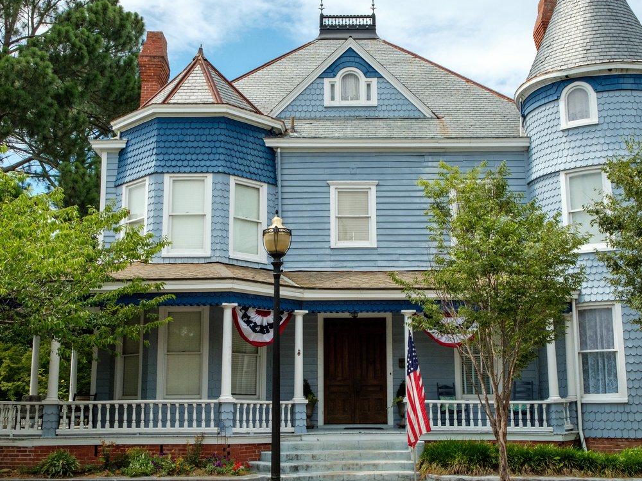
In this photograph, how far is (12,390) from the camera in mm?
29197

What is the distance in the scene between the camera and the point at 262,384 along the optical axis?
18640 mm

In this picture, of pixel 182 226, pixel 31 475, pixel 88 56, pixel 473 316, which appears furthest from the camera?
pixel 88 56

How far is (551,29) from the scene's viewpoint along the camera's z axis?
20.3 metres

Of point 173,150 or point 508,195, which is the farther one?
point 173,150

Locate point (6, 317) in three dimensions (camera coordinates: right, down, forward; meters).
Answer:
(-5.26, 1.29, 14.08)

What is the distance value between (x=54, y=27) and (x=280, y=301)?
13.3 metres

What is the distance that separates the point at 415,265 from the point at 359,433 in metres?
4.26

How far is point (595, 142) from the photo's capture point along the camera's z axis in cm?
1843

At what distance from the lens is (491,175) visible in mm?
14320

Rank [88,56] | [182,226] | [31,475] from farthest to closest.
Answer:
[88,56]
[182,226]
[31,475]

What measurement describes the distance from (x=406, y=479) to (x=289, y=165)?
27.0 ft

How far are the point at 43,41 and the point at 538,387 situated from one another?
17387mm

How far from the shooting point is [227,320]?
54.4 ft

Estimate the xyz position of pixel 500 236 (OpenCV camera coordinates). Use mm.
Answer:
(2746, -54, 12733)

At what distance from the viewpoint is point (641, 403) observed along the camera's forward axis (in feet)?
55.8

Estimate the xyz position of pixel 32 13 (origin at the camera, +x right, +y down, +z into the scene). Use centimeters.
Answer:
(-903, -711, 2627)

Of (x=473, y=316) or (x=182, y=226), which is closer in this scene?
(x=473, y=316)

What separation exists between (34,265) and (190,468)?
493cm

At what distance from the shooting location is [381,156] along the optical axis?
2030 centimetres

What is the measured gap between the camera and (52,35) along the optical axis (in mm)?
25201

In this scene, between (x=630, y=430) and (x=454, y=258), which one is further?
(x=630, y=430)

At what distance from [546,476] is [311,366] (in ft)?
20.4
